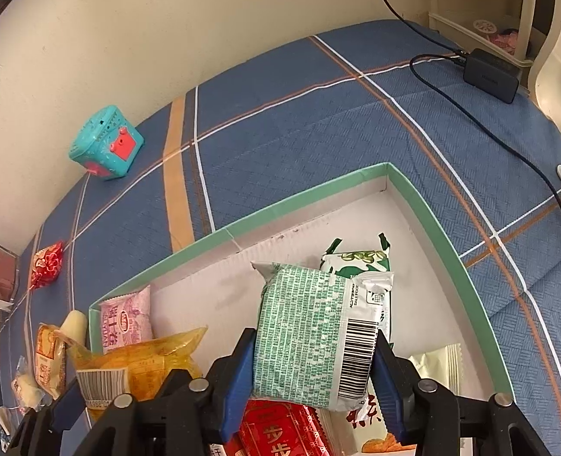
**Which one is closer to the lens, the spot at pixel 466,393 or the spot at pixel 324,246, in this image?**
The spot at pixel 466,393.

**Which one is closer to the lens, the spot at pixel 88,292 or the spot at pixel 513,109, in this image?**
The spot at pixel 513,109.

**Which one is closer to the lens, the spot at pixel 177,184 or the spot at pixel 413,157, in this image?**
The spot at pixel 413,157.

